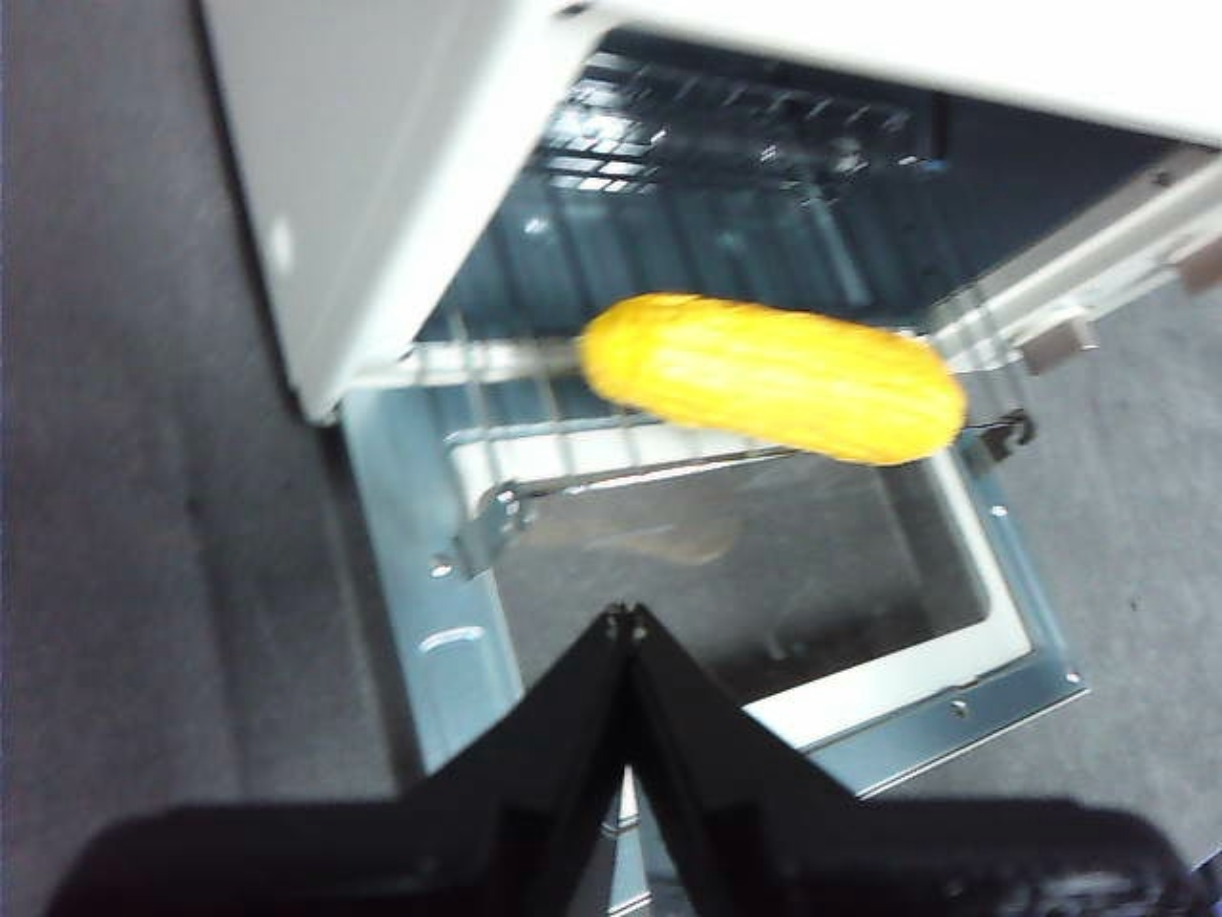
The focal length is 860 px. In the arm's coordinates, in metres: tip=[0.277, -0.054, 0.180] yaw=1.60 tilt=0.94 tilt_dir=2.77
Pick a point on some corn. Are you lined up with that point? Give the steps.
Corn: pixel (772, 379)
Going straight down, the gripper lands at: (361, 797)
Offset right in the image ≈ 0.085 m
Offset up in the image ≈ 0.113 m
Image right, in the arm's axes = (cos(yaw), sin(yaw)) = (cos(1.60), sin(1.60)) = (-0.029, 1.000)
Image up, in the arm's axes = (-sin(yaw), cos(yaw)) = (-1.000, -0.029)
Move = offset right * image right + offset up * image up = 0.085 * (-0.029, 1.000) + 0.113 * (-1.000, -0.029) = (-0.115, 0.082) m
New position = tip + move = (0.277, -0.054) + (-0.115, 0.082) = (0.162, 0.028) m
Length of the move = sqrt((-0.115)^2 + 0.082^2) = 0.141 m
Lined up (within 0.02 m)? 0.141 >= 0.02, so no
